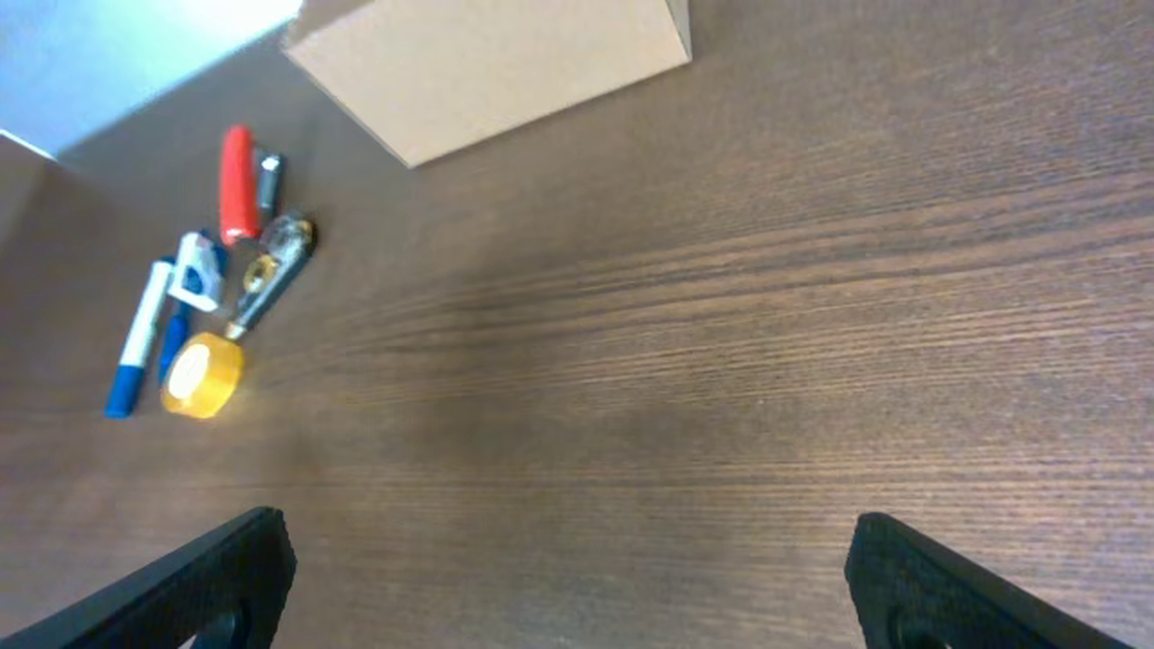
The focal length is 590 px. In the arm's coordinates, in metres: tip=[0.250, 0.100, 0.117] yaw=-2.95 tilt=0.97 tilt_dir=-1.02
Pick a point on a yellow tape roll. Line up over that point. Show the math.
Yellow tape roll: pixel (202, 381)
Where the gripper would land: (749, 573)
Offset right in the picture ≈ -0.332 m
Offset up in the picture ≈ 0.119 m
Picture right, in the arm's axes = (cos(yaw), sin(yaw)) = (cos(-2.95), sin(-2.95)) = (-0.982, -0.190)
Picture up, in the arm's axes = (-sin(yaw), cos(yaw)) = (0.190, -0.982)
Move = offset right × picture right + offset up × picture up = -0.332 × (-0.982, -0.190) + 0.119 × (0.190, -0.982) = (0.349, -0.054) m
Target = tip + move = (0.250, 0.100) + (0.349, -0.054) = (0.599, 0.046) m
Distance to move = √(0.349² + (-0.054)²) = 0.353 m
Lined up to begin with (within 0.02 m)? 0.353 ≥ 0.02, so no
